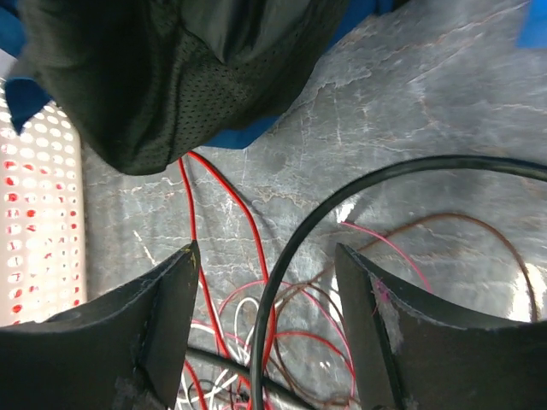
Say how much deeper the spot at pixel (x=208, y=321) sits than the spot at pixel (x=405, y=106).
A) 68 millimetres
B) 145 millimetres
A
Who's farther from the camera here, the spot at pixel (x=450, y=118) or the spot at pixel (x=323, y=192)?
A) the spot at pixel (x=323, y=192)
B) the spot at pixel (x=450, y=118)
A
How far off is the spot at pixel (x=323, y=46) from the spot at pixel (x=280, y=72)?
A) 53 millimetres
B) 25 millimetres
B
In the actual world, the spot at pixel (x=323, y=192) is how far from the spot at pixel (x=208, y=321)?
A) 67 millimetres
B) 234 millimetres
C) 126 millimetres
C
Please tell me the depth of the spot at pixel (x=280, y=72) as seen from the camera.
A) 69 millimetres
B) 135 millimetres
B
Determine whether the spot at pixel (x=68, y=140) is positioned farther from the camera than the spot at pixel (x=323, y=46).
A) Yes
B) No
A
